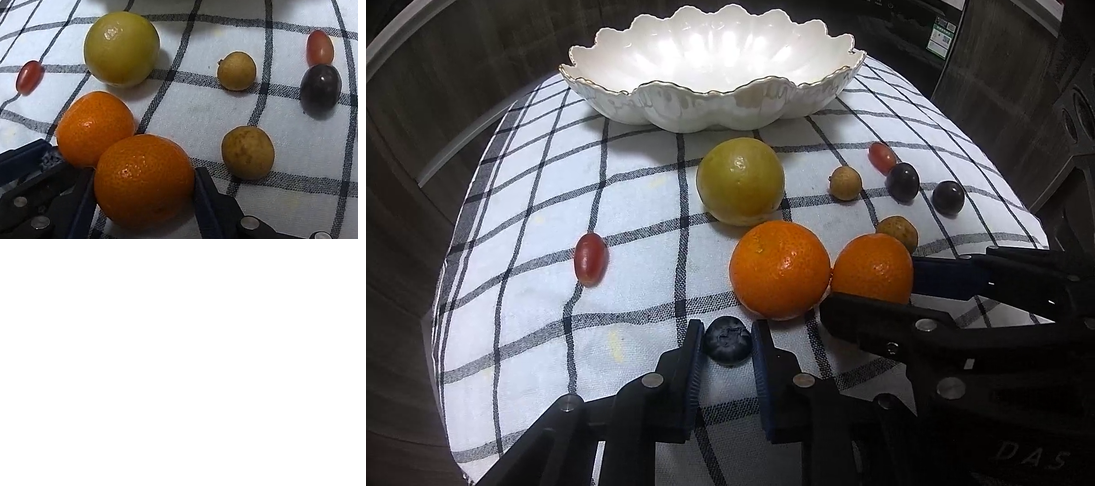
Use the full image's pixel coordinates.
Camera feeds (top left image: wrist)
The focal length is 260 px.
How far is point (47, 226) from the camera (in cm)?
7.1
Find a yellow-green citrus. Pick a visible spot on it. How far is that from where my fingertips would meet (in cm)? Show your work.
Where the fingertips would meet: at (146, 175), depth ≈ 12.9 cm
Yellow-green citrus: at (122, 49), depth ≈ 14.3 cm
Ahead = object depth − fingertip depth = 14.3 − 12.9 = 1.4 cm
Right of the fingertips ≈ -1.4 cm
Down from the fingertips ≈ -6.7 cm
Distance = √(ahead² + right² + down²) = √(1.4² + (-1.4)² + (-6.7)²) = 7.0 cm
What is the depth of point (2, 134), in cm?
18.8
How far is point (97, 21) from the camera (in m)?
0.15
